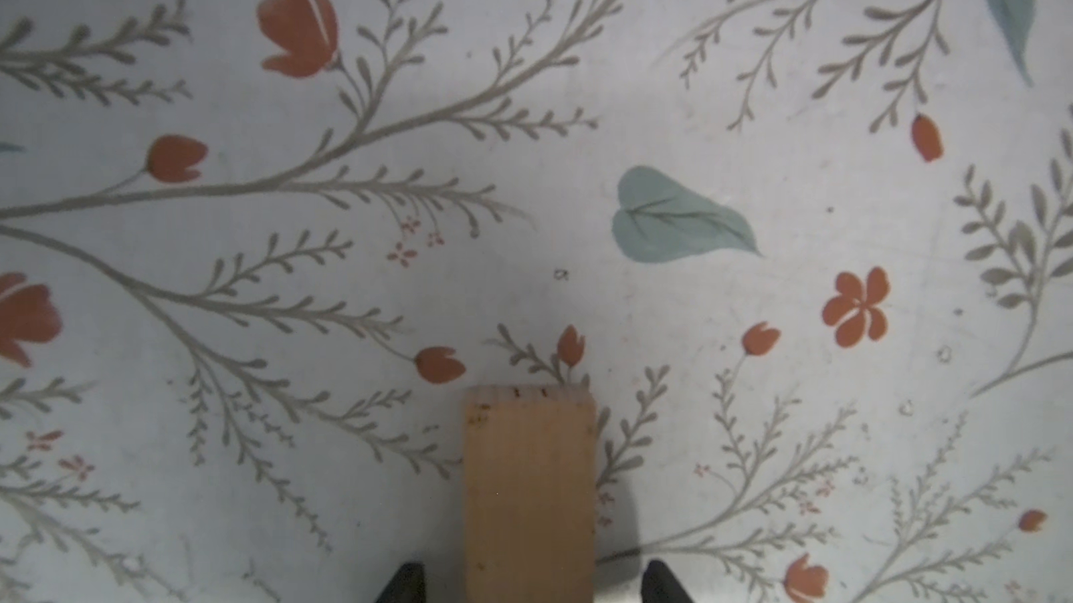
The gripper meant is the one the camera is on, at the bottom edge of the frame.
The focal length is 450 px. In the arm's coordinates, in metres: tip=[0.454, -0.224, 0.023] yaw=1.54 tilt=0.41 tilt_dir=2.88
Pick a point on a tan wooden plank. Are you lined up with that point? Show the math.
Tan wooden plank: pixel (518, 594)
Spot straight below the gripper: (529, 583)
Offset right in the image ≈ -0.004 m
Offset up in the image ≈ 0.006 m (measured parallel to the ground, though from here the point appears below the landing spot)
Image right, in the arm's axes = (cos(yaw), sin(yaw)) = (cos(1.54), sin(1.54)) = (0.031, 1.000)
Image up, in the arm's axes = (-sin(yaw), cos(yaw)) = (-1.000, 0.031)
Move = offset right × image right + offset up × image up = -0.004 × (0.031, 1.000) + 0.006 × (-1.000, 0.031) = (-0.006, -0.004) m
Target = tip + move = (0.454, -0.224) + (-0.006, -0.004) = (0.448, -0.228) m
Length of the move = √((-0.006)² + (-0.004)²) = 0.007 m
Lined up (within 0.02 m)? 0.007 < 0.02, so yes
